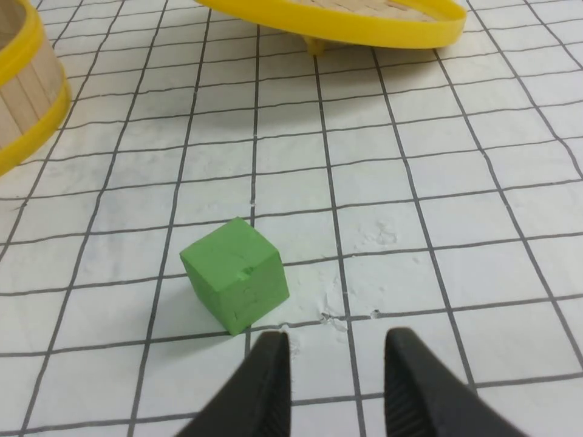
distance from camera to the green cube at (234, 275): 231 millimeters
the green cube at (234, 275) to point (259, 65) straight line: 258 millimeters
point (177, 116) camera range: 400 millimeters
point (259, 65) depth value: 443 millimeters
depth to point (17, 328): 269 millimeters
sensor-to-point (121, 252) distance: 301 millimeters
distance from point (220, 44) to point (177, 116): 112 millimeters
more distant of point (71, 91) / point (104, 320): Point (71, 91)
